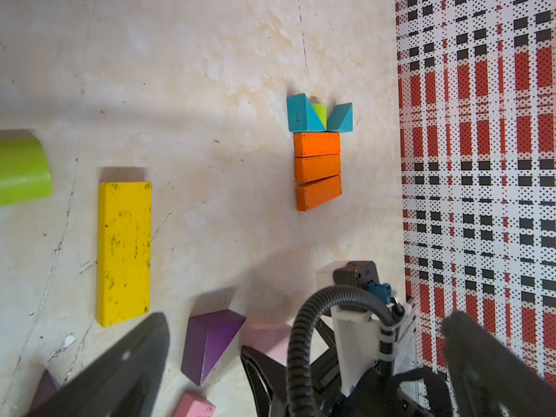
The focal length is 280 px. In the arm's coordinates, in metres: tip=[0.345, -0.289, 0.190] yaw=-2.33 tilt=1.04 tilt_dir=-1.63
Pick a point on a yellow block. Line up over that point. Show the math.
Yellow block: at (125, 198)
Going straight down, the gripper lands at: (120, 267)
Error right in the picture ≈ 0.000 m
Error up in the picture ≈ 0.043 m
Picture right, in the arm's axes = (cos(yaw), sin(yaw)) = (cos(-2.33), sin(-2.33)) = (-0.688, -0.725)
Picture up, in the arm's axes = (-sin(yaw), cos(yaw)) = (0.725, -0.688)
Move = error right · picture right + error up · picture up = 0.000 · (-0.688, -0.725) + 0.043 · (0.725, -0.688) = (0.031, -0.030) m
Target = tip + move = (0.345, -0.289) + (0.031, -0.030) = (0.376, -0.319) m
Distance to move = √(0.031² + (-0.030)²) = 0.043 m
Already lined up (within 0.02 m)? 0.043 ≥ 0.02, so no
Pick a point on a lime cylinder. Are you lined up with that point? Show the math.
Lime cylinder: at (8, 167)
Going straight down, the gripper lands at: (120, 267)
Error right in the picture ≈ -0.058 m
Error up in the picture ≈ 0.058 m
Picture right, in the arm's axes = (cos(yaw), sin(yaw)) = (cos(-2.33), sin(-2.33)) = (-0.688, -0.725)
Picture up, in the arm's axes = (-sin(yaw), cos(yaw)) = (0.725, -0.688)
Move = error right · picture right + error up · picture up = -0.058 · (-0.688, -0.725) + 0.058 · (0.725, -0.688) = (0.082, 0.002) m
Target = tip + move = (0.345, -0.289) + (0.082, 0.002) = (0.427, -0.287) m
Distance to move = √(0.082² + 0.002²) = 0.082 m
Lined up (within 0.02 m)? 0.082 ≥ 0.02, so no
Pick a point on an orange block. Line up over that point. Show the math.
Orange block: at (316, 193)
Going straight down, the gripper lands at: (120, 267)
Error right in the picture ≈ 0.223 m
Error up in the picture ≈ 0.051 m
Picture right, in the arm's axes = (cos(yaw), sin(yaw)) = (cos(-2.33), sin(-2.33)) = (-0.688, -0.725)
Picture up, in the arm's axes = (-sin(yaw), cos(yaw)) = (0.725, -0.688)
Move = error right · picture right + error up · picture up = 0.223 · (-0.688, -0.725) + 0.051 · (0.725, -0.688) = (-0.116, -0.197) m
Target = tip + move = (0.345, -0.289) + (-0.116, -0.197) = (0.229, -0.486) m
Distance to move = √((-0.116)² + (-0.197)²) = 0.229 m
Already lined up (within 0.02 m)? 0.229 ≥ 0.02, so no
